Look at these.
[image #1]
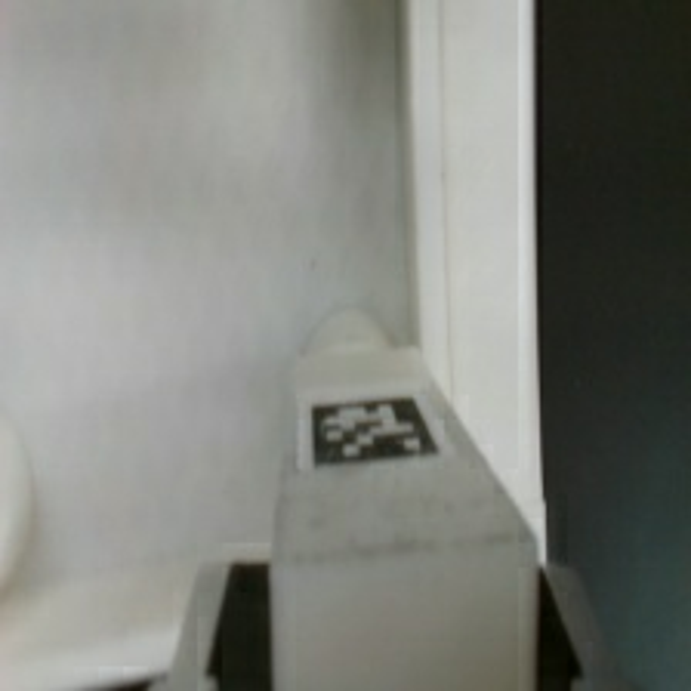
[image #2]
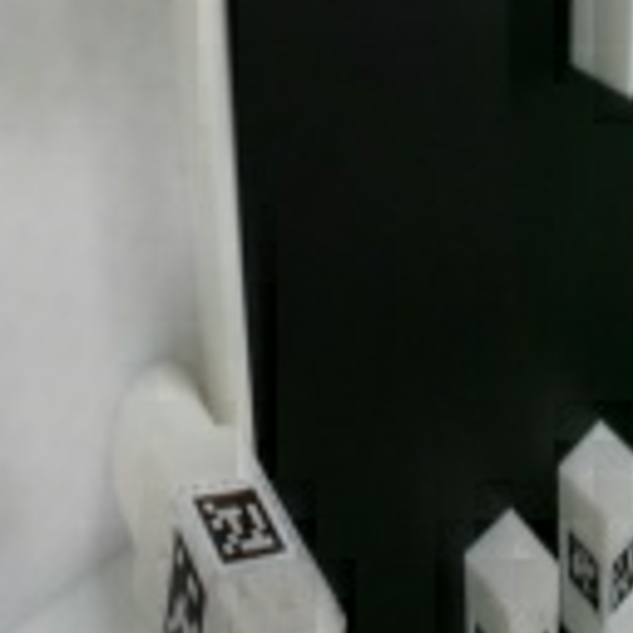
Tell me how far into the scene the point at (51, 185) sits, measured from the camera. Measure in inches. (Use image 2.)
8.8 in.
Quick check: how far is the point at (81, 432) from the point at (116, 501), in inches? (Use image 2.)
0.8 in.
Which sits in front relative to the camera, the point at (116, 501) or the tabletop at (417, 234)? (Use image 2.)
The point at (116, 501).
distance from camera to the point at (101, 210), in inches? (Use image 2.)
9.2 in.
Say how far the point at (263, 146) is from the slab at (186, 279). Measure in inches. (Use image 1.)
1.3 in.
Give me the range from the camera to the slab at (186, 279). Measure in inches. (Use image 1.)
5.7 in.
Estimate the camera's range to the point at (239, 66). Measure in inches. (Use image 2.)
10.1 in.
